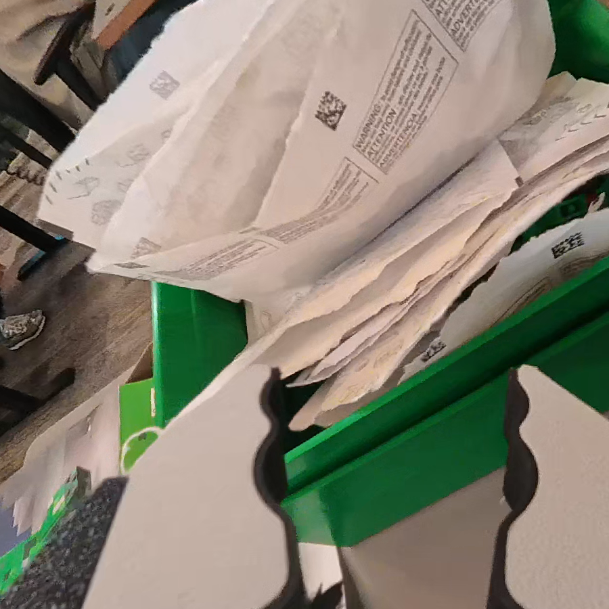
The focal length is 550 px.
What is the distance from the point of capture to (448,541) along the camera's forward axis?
10.98 inches

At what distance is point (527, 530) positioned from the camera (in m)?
0.072

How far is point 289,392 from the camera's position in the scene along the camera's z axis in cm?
26.1

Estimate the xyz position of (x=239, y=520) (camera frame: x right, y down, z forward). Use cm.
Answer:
(-1.0, 3.4, 8.1)

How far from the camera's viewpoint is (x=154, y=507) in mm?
85

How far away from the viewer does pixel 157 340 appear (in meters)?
0.327

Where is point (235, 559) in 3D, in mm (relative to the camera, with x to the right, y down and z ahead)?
(-10, 36, 74)

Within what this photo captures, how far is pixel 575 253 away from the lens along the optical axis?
0.179 meters

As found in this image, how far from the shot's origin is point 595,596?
0.197ft

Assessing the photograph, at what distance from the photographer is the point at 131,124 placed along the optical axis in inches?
10.82

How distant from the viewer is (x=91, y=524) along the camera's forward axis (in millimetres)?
84
